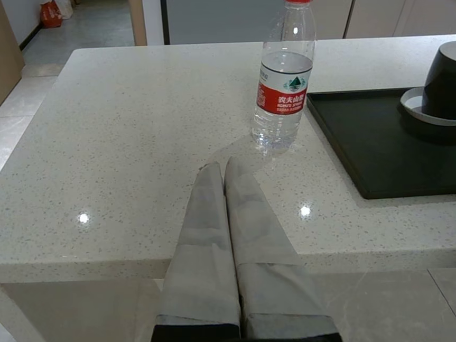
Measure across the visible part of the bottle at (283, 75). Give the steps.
Actual size ≈ 6.1 cm
Edges: (259, 72), (308, 79)
Size in the image = √((308 − 259)² + (79 − 72)²) = 49 px
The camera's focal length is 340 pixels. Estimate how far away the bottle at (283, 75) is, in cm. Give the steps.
Depth = focal length × actual size / size in the image = 340 × 6.1 / 49 = 42.3 cm
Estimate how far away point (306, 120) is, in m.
0.537
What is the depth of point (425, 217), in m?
0.382
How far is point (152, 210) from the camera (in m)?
0.407
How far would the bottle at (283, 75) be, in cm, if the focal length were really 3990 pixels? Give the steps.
Depth = focal length × actual size / size in the image = 3990 × 6.1 / 49 = 496.7 cm
